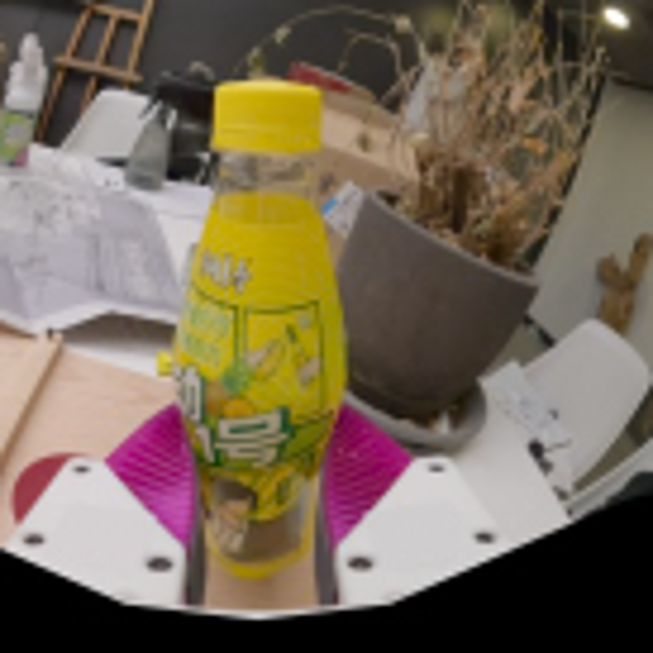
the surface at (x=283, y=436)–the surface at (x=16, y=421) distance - 8.9 inches
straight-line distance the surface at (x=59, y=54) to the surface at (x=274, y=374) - 99.9 inches
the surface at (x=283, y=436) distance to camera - 4.8 inches
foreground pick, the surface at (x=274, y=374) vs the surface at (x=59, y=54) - The surface at (x=274, y=374)
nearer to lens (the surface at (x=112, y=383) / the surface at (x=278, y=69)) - The surface at (x=112, y=383)
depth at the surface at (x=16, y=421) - 8.9 inches
